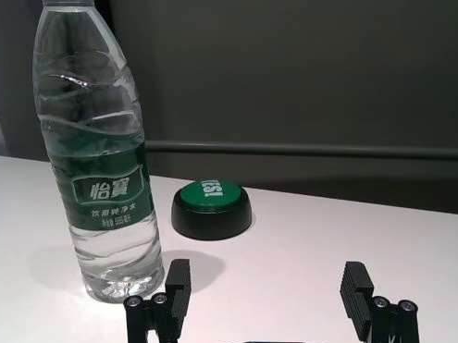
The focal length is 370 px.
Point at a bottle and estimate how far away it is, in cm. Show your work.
Pixel: (87, 105)
Endpoints: (50, 158), (144, 135)
Apparent span = sqrt((144 - 50)^2 + (158 - 135)^2) = 97 px
Physical span ≈ 5.8 cm
Distance from the camera = focal length * physical span / apparent span = 370 * 5.8 / 97 = 22.1 cm
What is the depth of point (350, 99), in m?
0.80
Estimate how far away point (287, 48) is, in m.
0.76
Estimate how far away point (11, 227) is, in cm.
37.7
